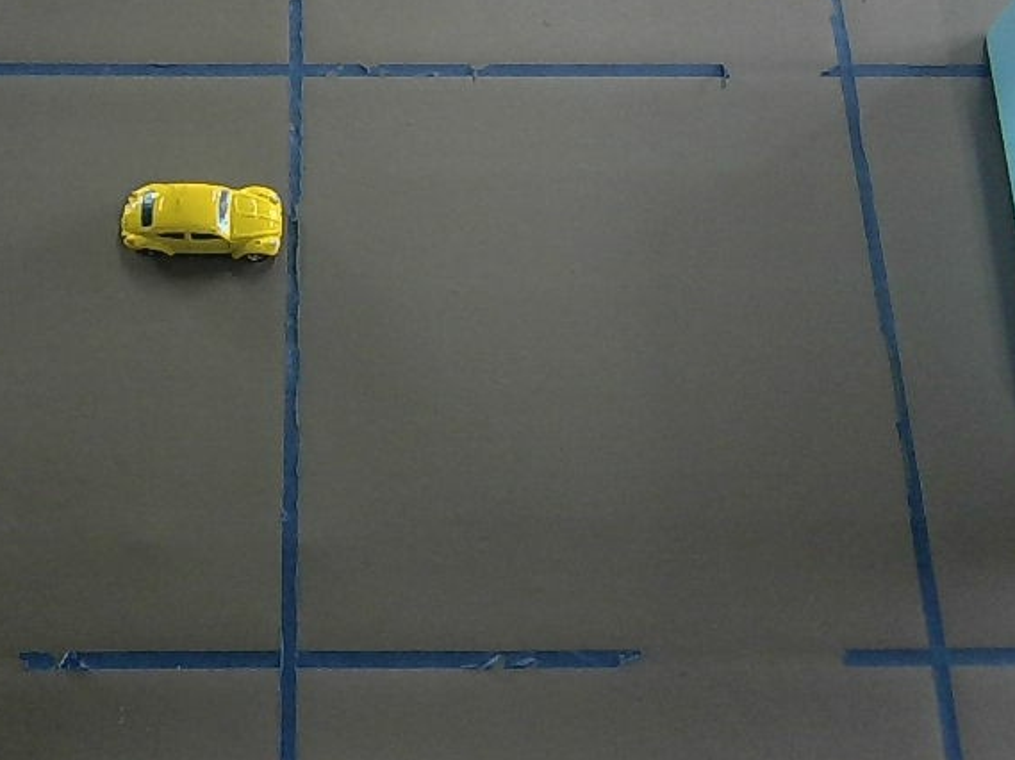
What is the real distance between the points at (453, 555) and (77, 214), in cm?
33.9
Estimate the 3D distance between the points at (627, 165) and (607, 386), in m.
0.161
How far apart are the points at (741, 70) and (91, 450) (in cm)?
52.7
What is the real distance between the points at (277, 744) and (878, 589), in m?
0.383
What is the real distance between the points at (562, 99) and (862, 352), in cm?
26.4
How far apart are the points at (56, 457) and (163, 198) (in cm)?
18.0
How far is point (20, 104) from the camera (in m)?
0.889
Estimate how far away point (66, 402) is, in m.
0.814
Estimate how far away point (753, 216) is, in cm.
86.3
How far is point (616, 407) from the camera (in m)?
0.815
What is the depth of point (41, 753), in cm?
73.8
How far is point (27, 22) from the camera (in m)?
0.908
